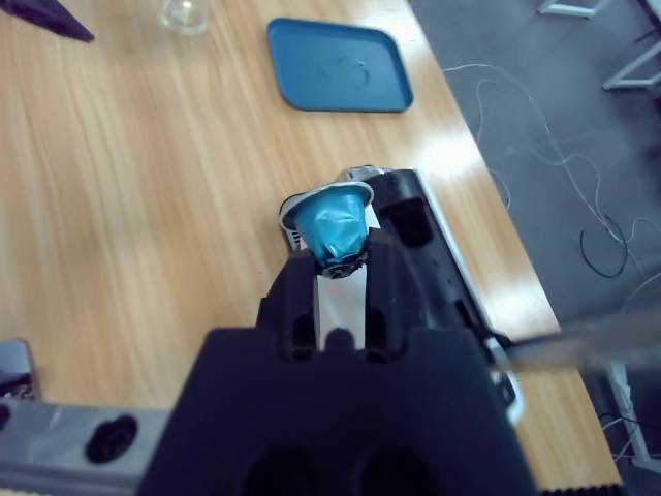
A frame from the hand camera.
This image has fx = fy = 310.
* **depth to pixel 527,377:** 0.481 meters
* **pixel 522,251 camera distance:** 0.540 meters
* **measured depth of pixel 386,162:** 0.497 meters
